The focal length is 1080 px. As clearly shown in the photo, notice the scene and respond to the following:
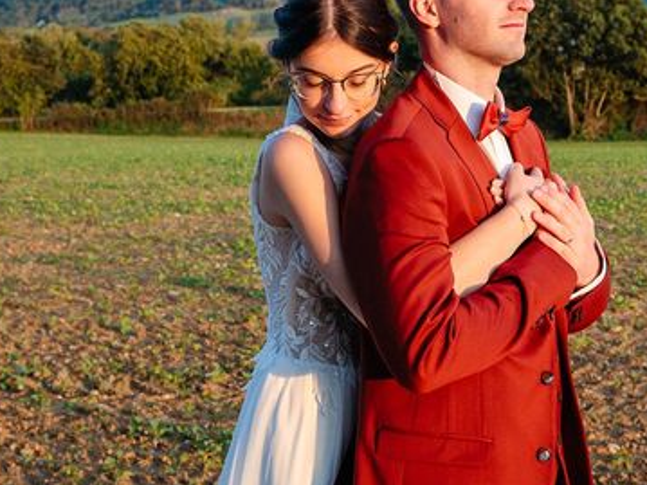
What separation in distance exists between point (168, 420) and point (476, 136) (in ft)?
19.7

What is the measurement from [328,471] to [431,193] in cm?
80

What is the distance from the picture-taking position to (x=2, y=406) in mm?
8532

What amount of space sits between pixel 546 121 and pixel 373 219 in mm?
58273

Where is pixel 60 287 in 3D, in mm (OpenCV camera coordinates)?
(-3308, 562, 13942)

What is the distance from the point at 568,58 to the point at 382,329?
56743mm

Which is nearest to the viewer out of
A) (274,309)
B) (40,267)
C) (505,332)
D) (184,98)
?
(505,332)

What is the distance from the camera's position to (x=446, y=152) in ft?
7.79

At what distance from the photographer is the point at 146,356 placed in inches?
399

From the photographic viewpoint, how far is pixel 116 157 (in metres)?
42.7

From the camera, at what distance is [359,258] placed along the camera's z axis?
7.52 feet

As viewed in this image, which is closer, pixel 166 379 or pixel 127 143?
pixel 166 379

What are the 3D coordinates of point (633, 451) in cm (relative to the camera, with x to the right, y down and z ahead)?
(208, 140, 715)

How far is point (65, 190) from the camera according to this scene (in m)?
28.4

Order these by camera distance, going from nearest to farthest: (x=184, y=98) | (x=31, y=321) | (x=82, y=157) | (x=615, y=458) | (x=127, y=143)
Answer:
1. (x=615, y=458)
2. (x=31, y=321)
3. (x=82, y=157)
4. (x=127, y=143)
5. (x=184, y=98)

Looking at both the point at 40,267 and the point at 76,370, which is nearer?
the point at 76,370

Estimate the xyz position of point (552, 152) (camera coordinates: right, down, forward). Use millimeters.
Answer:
(9648, -3796, 44845)

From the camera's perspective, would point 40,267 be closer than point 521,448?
No

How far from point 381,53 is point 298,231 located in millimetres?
521

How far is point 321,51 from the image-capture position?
2636mm

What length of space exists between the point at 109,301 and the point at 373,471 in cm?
1082

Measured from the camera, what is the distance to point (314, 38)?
2617 mm

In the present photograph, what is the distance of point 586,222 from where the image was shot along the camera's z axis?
2511mm
